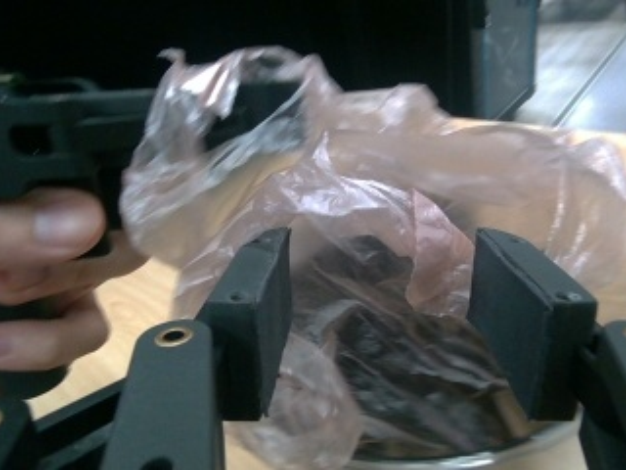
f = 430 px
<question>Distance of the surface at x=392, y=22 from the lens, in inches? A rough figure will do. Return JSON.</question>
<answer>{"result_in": 56}</answer>
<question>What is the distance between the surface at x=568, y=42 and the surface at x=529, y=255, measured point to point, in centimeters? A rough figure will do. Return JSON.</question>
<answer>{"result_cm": 304}</answer>
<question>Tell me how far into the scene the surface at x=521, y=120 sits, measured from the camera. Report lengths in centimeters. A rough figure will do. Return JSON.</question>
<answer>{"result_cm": 184}</answer>
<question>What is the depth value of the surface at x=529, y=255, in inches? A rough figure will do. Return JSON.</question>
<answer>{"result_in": 3}</answer>
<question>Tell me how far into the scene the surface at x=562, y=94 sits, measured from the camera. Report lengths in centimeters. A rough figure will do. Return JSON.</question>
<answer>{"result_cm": 194}</answer>
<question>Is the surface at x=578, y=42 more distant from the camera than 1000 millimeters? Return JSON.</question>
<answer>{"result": true}</answer>
